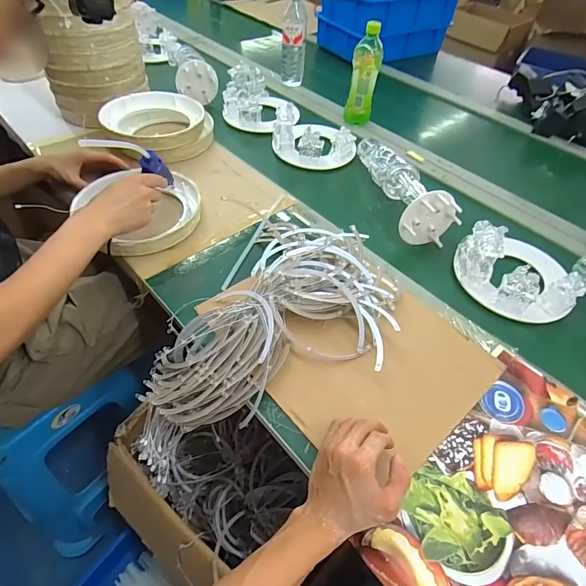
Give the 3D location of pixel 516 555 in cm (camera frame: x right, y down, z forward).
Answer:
(22.9, 26.9, 39.7)

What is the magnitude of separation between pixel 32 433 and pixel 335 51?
1.31 meters

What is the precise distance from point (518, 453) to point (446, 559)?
156mm

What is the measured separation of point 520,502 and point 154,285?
0.56 meters

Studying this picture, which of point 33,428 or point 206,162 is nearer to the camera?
point 33,428

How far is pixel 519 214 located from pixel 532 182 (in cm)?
41.6

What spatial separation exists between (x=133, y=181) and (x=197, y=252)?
14.8 centimetres

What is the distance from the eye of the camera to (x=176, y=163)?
0.82m

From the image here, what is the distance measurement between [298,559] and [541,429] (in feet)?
1.13

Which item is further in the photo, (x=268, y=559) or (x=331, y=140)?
(x=331, y=140)

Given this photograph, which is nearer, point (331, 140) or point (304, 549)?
point (304, 549)

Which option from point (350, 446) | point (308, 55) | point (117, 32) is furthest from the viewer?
point (308, 55)

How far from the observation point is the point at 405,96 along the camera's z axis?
1.31 m

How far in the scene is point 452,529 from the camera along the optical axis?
1.332ft

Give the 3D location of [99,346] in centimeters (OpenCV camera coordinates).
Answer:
(-34.2, 9.4, 68.5)

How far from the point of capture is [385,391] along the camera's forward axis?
50.4 cm

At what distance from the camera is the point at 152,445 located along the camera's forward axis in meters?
0.55

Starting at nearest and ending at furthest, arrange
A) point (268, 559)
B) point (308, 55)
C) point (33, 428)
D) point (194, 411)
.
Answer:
point (268, 559), point (194, 411), point (33, 428), point (308, 55)

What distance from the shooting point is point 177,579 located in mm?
726

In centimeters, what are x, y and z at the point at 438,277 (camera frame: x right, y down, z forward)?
(26.9, -2.8, 71.7)

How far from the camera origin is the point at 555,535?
16.16 inches

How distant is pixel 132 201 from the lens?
59.9 cm

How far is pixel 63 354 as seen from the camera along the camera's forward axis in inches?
25.00
